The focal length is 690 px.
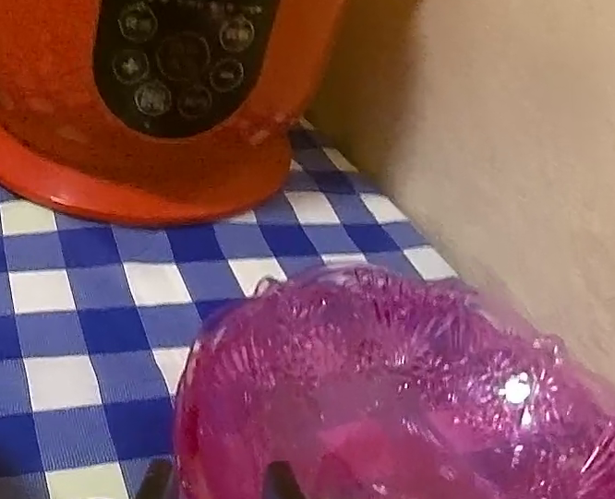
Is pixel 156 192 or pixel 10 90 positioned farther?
pixel 156 192

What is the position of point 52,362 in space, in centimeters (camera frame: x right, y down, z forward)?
(-10.1, 4.4, 25.6)

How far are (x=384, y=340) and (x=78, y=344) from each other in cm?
12.5

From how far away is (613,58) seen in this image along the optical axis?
0.307 metres

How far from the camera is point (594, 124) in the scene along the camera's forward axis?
0.320 metres

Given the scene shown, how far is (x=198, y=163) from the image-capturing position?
0.336 meters

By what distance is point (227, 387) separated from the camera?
22.3 centimetres

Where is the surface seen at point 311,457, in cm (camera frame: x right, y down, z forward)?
(0.2, 7.6, 24.5)

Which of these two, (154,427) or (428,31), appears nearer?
(154,427)

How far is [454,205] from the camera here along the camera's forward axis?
40.6 centimetres

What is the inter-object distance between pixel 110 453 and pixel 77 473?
0.015 meters

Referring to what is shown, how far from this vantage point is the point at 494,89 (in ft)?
1.223

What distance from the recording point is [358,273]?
0.274 m

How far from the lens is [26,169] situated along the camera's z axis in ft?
1.083

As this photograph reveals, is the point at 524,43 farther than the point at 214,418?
Yes

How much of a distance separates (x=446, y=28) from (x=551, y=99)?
91mm

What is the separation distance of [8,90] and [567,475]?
300 mm
